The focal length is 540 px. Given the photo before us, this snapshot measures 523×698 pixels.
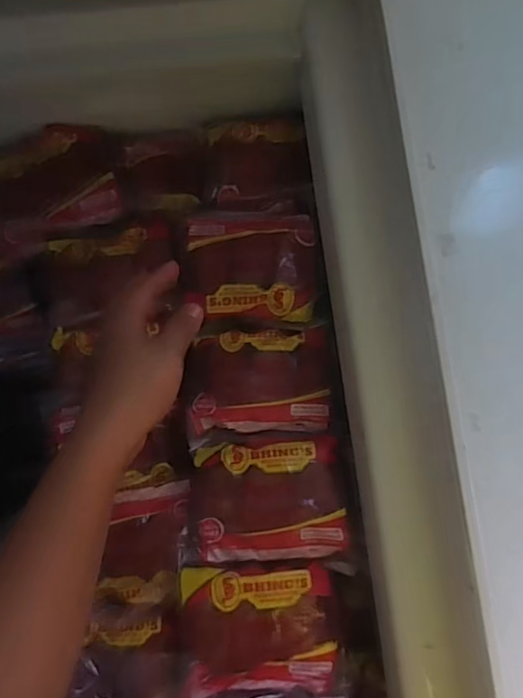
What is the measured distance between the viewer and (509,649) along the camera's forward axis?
0.327m

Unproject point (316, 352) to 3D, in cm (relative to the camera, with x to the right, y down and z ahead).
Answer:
(4.8, 0.4, 48.0)

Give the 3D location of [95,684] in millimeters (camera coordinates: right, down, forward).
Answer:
(-132, 266, 408)

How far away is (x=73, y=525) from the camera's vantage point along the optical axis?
0.311 meters

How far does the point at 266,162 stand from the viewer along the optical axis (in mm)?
525

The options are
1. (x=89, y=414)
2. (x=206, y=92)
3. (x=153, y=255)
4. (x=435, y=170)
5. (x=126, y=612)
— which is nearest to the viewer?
(x=89, y=414)

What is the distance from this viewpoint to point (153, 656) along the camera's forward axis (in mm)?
423

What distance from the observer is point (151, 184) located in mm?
532

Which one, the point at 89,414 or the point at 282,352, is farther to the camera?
the point at 282,352

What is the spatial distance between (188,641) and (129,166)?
1.411 feet

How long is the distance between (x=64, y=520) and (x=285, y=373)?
0.738 feet

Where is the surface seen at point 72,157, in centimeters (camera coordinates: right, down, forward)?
(-17.6, -17.7, 51.3)

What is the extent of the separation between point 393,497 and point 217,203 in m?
0.314

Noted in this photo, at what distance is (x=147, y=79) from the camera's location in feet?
1.973

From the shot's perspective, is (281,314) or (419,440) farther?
(281,314)

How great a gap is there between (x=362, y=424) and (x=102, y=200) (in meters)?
0.314

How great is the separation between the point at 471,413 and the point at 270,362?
0.573ft

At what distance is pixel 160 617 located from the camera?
43.4cm

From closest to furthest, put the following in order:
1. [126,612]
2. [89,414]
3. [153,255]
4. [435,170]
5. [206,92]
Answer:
[89,414] < [435,170] < [126,612] < [153,255] < [206,92]

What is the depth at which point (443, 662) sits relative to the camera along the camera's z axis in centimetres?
38.2

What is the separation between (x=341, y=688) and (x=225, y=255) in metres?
0.373

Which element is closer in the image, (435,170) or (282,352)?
(435,170)

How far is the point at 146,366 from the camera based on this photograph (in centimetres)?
34.4
